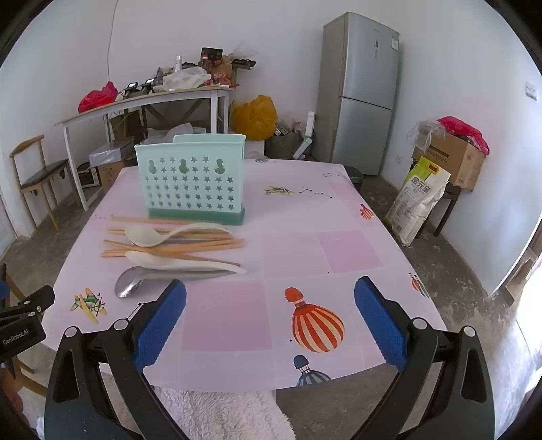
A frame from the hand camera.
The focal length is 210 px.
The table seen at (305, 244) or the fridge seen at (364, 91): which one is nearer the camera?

the table

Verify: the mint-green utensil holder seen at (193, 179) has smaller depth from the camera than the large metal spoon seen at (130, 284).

nope

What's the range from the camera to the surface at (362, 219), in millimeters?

407 millimeters

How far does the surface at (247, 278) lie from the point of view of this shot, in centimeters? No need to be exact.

27 centimeters

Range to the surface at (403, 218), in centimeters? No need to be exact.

109 centimeters

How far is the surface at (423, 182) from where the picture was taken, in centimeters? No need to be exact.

100 centimeters

